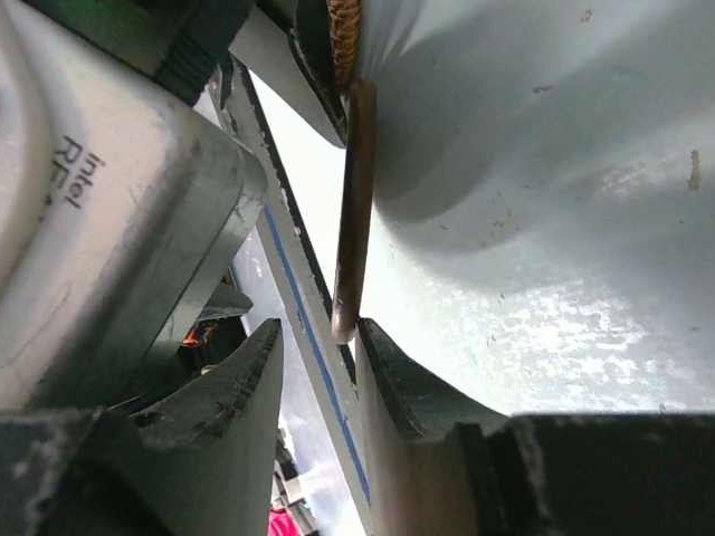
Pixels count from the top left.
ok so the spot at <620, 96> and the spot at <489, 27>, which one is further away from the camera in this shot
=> the spot at <489, 27>
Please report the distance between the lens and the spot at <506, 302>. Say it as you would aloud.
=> six inches
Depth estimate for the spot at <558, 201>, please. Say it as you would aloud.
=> five inches
